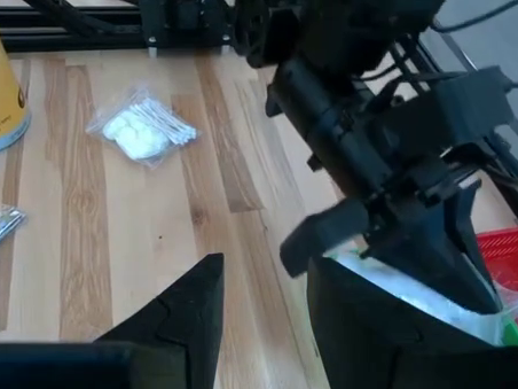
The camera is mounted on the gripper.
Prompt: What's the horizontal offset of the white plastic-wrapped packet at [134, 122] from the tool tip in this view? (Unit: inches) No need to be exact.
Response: left by 5

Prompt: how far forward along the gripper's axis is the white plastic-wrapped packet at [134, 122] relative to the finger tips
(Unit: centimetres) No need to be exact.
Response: 36

